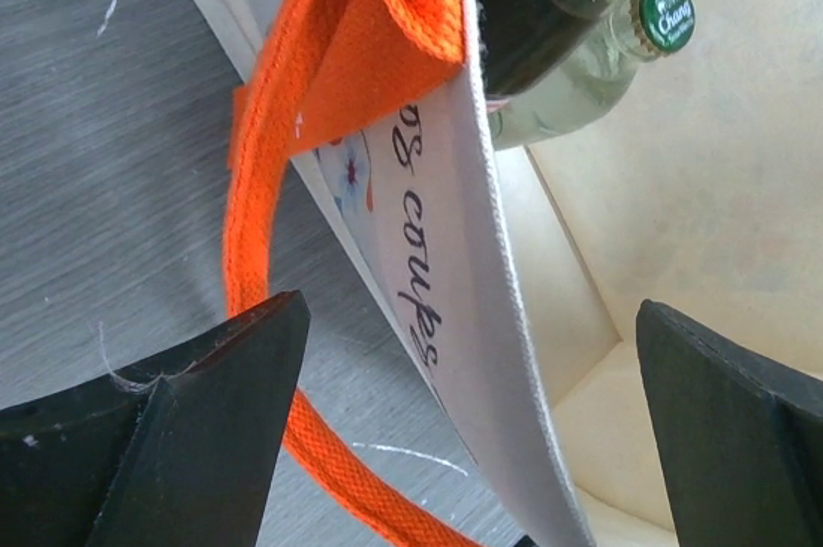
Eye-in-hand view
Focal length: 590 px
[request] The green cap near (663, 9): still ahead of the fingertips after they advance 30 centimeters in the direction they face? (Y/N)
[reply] N
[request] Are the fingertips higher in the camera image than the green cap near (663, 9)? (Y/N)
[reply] N.
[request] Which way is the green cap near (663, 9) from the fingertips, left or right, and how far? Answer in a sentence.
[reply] For the fingers to line up with the green cap near (663, 9), the hand should shift 6.7 centimeters right.
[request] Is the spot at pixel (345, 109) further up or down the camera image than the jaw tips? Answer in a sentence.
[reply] The spot at pixel (345, 109) is further up in the camera image.
